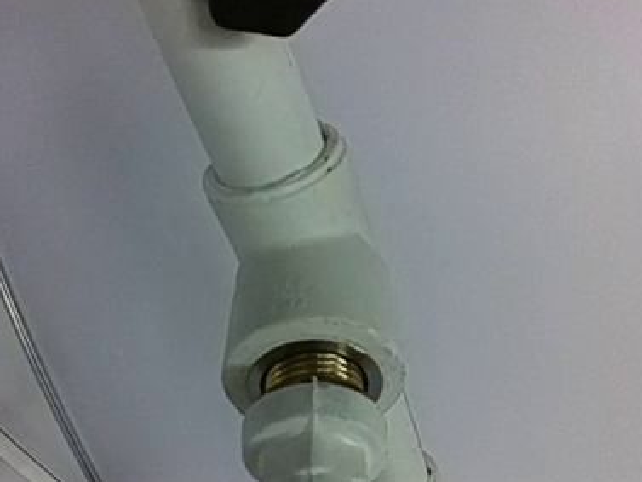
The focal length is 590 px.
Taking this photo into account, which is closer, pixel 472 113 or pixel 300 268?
pixel 300 268

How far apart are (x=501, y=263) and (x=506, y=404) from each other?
0.17 m

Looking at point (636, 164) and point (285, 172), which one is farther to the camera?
point (636, 164)

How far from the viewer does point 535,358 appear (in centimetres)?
63.0

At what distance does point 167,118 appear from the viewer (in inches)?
23.13

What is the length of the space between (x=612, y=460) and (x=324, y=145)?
0.71 metres

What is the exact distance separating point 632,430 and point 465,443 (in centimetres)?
22.5

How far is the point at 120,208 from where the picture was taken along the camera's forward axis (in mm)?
608

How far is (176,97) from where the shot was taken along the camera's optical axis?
583 mm

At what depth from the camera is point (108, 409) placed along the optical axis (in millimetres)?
658

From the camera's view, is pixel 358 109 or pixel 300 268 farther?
pixel 358 109

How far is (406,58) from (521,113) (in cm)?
13.2

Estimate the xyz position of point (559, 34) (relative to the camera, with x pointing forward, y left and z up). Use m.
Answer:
(0.560, -0.250, 0.220)

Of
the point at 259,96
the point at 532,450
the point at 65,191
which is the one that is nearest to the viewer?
the point at 259,96

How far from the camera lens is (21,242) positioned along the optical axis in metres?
0.61

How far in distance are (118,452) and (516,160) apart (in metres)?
0.58

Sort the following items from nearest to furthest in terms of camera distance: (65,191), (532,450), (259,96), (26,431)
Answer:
(259,96) → (26,431) → (65,191) → (532,450)

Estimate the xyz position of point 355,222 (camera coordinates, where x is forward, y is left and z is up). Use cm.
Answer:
(13.4, -0.8, 0.4)

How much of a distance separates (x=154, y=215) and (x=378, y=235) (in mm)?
239

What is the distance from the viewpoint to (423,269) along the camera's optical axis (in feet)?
2.01

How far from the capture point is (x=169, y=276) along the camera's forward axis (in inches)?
24.50

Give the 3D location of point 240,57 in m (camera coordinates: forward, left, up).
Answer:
(0.108, 0.015, 0.035)

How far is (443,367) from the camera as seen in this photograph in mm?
635
